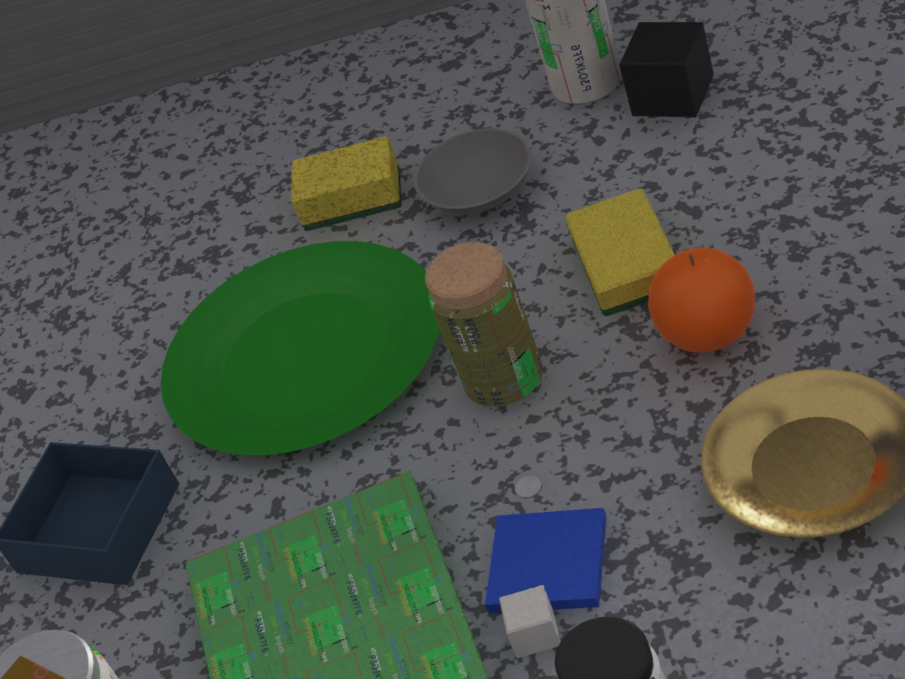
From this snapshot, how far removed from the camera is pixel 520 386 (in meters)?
1.283

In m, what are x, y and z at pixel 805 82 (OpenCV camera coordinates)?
(0.301, -0.219, 1.470)

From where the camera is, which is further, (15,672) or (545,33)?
(545,33)

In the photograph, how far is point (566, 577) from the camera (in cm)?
115.6

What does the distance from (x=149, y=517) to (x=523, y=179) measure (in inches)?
16.54

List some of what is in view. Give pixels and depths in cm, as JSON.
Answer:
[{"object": "sponge", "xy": [619, 248], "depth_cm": 134.4}, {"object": "tile", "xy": [549, 557], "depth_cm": 117.3}]

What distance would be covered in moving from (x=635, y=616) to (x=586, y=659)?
15.6 centimetres

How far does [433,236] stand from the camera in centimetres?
146.1

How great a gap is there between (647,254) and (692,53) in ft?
0.723

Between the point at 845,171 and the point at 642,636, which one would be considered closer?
the point at 642,636

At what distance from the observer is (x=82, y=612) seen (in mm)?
1268

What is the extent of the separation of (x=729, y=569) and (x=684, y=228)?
0.344 m

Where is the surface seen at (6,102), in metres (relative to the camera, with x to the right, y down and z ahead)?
(-0.450, -0.238, 1.739)

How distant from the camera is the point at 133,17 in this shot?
168.3 centimetres

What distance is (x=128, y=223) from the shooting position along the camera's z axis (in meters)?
1.595

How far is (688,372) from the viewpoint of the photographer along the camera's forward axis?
4.171 ft

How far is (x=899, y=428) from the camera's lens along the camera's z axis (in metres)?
1.164

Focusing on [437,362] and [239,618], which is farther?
[437,362]
